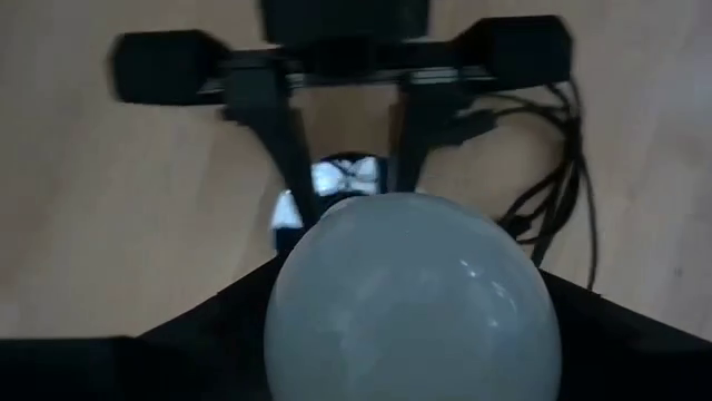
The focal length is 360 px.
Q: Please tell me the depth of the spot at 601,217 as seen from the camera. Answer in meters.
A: 0.262
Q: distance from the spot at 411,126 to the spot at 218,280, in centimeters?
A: 16.8
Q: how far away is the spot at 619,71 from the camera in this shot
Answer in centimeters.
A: 26.4
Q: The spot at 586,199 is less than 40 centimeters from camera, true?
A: yes
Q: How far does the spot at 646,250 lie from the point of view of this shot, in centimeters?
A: 26.4
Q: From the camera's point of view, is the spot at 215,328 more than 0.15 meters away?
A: no
